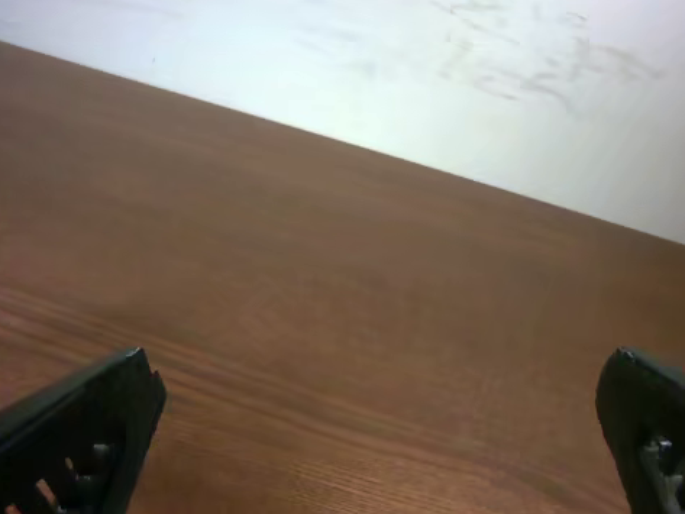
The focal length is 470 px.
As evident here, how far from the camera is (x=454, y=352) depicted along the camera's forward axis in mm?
349

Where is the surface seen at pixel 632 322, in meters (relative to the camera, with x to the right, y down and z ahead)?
(0.277, 0.063, 0.428)

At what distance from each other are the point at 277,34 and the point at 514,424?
1.612 feet

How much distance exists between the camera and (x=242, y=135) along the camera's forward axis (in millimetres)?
569

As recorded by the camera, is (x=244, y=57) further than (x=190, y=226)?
Yes

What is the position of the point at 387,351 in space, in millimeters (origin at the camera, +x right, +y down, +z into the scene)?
(33, 68, 337)

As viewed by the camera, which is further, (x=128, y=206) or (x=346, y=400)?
(x=128, y=206)

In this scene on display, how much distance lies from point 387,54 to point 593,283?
34.5 cm

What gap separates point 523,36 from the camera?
0.505 m

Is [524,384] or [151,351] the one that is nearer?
[151,351]

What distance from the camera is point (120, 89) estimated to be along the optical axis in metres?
0.599

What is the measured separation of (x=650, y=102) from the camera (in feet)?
1.684

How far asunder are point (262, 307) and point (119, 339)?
0.094 m

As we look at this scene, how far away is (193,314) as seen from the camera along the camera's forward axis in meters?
0.329

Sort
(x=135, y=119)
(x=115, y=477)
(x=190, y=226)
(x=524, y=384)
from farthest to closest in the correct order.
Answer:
(x=135, y=119) → (x=190, y=226) → (x=524, y=384) → (x=115, y=477)

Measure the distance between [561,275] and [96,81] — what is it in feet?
1.944

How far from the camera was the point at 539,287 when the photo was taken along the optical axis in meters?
0.442

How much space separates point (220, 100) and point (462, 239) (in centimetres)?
36.2

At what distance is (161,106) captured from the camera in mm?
583

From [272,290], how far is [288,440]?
126 mm

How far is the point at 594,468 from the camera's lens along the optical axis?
0.290 meters

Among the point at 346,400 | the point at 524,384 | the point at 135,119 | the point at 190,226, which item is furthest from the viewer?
the point at 135,119

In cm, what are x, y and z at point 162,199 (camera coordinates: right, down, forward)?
(-15.9, -5.2, 43.1)
